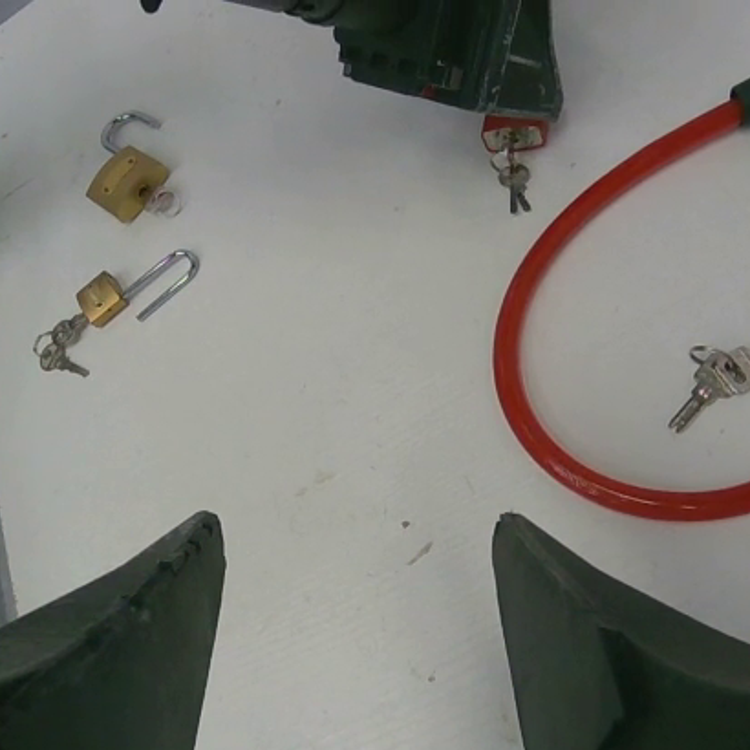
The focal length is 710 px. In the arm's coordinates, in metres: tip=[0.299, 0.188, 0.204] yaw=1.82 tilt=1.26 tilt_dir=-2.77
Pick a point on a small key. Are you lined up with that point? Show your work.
Small key: at (53, 361)
Where the gripper would land if it went straight down: (511, 624)
Gap right in the picture ≈ -0.286 m
Gap up in the picture ≈ 0.176 m
Picture right, in the arm's axes = (cos(yaw), sin(yaw)) = (cos(1.82), sin(1.82)) = (-0.247, 0.969)
Picture up, in the arm's axes = (-sin(yaw), cos(yaw)) = (-0.969, -0.247)
Move = gap right × picture right + gap up × picture up = -0.286 × (-0.247, 0.969) + 0.176 × (-0.969, -0.247) = (-0.100, -0.321) m
Goal = tip + move = (0.299, 0.188) + (-0.100, -0.321) = (0.199, -0.133) m
Length of the move = √((-0.100)² + (-0.321)²) = 0.336 m
Lined up (within 0.02 m)? 0.336 ≥ 0.02, so no
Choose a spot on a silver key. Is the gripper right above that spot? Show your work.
Silver key: at (727, 374)
Where the gripper would land if it went straight down: (511, 624)
Gap right in the picture ≈ 0.103 m
Gap up in the picture ≈ 0.103 m
Picture right, in the arm's axes = (cos(yaw), sin(yaw)) = (cos(1.82), sin(1.82)) = (-0.247, 0.969)
Picture up, in the arm's axes = (-sin(yaw), cos(yaw)) = (-0.969, -0.247)
Move = gap right × picture right + gap up × picture up = 0.103 × (-0.247, 0.969) + 0.103 × (-0.969, -0.247) = (-0.125, 0.074) m
Goal = tip + move = (0.299, 0.188) + (-0.125, 0.074) = (0.174, 0.262) m
Length of the move = √((-0.125)² + 0.074²) = 0.145 m
Lined up (within 0.02 m)? 0.145 ≥ 0.02, so no
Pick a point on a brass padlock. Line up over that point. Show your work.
Brass padlock: at (130, 182)
Where the gripper would land if it went straight down: (511, 624)
Gap right in the picture ≈ -0.232 m
Gap up in the picture ≈ 0.293 m
Picture right, in the arm's axes = (cos(yaw), sin(yaw)) = (cos(1.82), sin(1.82)) = (-0.247, 0.969)
Picture up, in the arm's axes = (-sin(yaw), cos(yaw)) = (-0.969, -0.247)
Move = gap right × picture right + gap up × picture up = -0.232 × (-0.247, 0.969) + 0.293 × (-0.969, -0.247) = (-0.227, -0.297) m
Goal = tip + move = (0.299, 0.188) + (-0.227, -0.297) = (0.072, -0.109) m
Length of the move = √((-0.227)² + (-0.297)²) = 0.374 m
Lined up already (within 0.02 m)? 0.374 ≥ 0.02, so no
